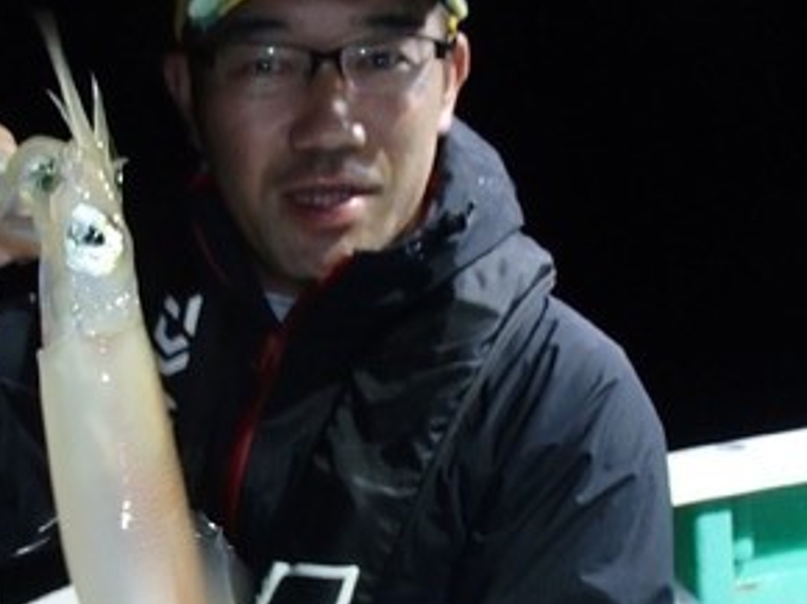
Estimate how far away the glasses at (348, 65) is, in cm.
65.5
